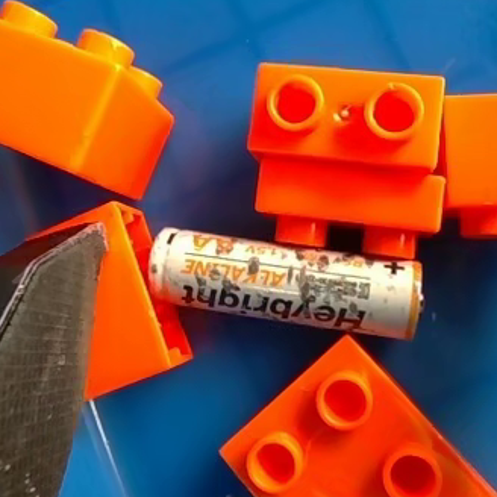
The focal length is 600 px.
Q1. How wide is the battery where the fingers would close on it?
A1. I'd put it at 0.012 metres.

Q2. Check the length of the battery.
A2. Roughly 0.044 metres at its longest.

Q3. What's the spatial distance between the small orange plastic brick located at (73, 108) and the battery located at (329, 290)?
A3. I get 0.048 metres.

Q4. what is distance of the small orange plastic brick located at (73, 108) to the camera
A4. Depth: 0.090 metres.

